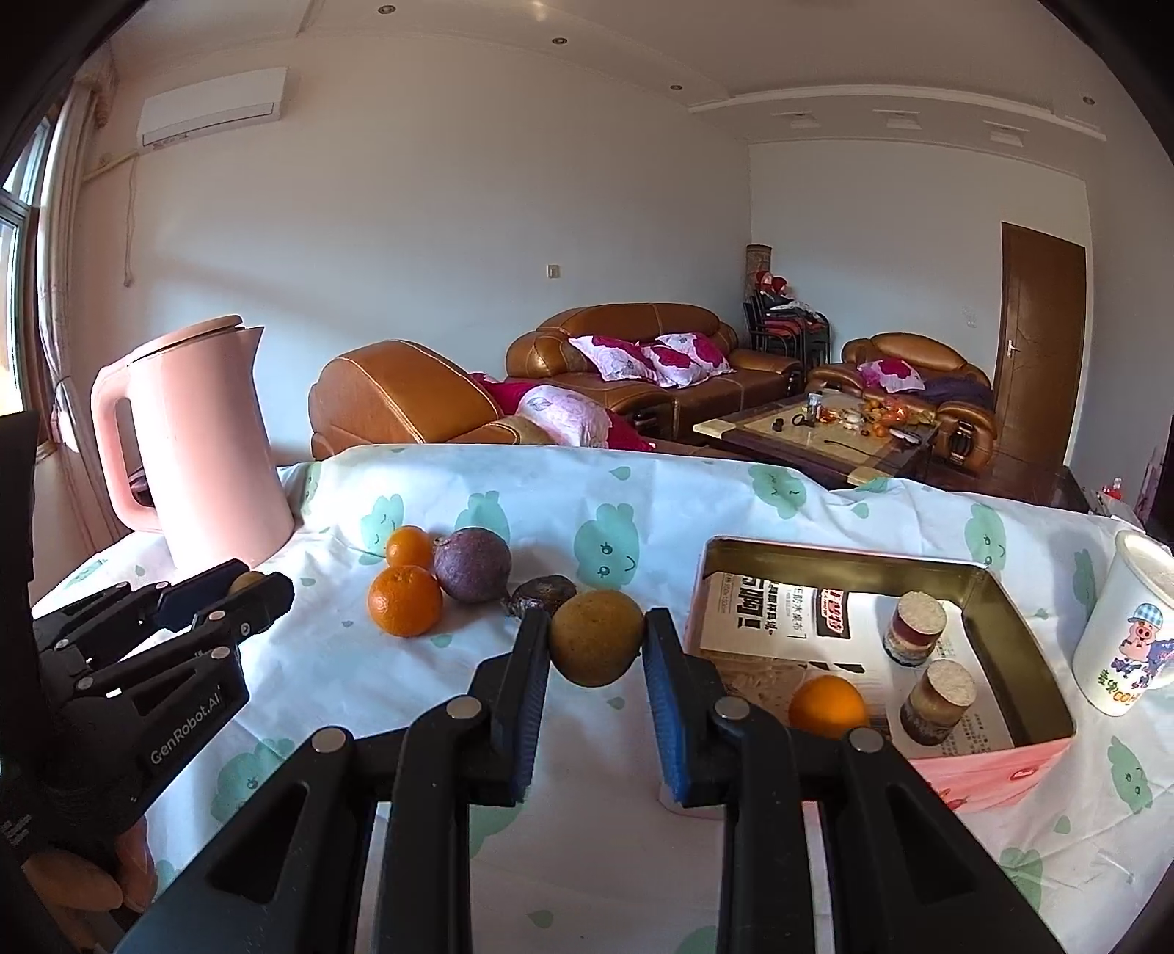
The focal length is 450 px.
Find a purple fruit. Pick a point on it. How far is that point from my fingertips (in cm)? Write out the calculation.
Where the fingertips would meet: at (595, 630), depth: about 12.9 cm
Purple fruit: at (470, 561), depth: about 25.5 cm
Ahead = object depth - fingertip depth = 25.5 - 12.9 = 12.6 cm
Right of the fingertips: about -7.2 cm
Down from the fingertips: about -0.4 cm
Straight-line distance = sqrt(ahead^2 + right^2 + down^2) = sqrt(12.6^2 + (-7.2)^2 + (-0.4)^2) = 14.5 cm
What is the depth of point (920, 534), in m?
0.25
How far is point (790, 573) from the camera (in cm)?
25.6
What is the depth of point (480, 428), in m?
1.15
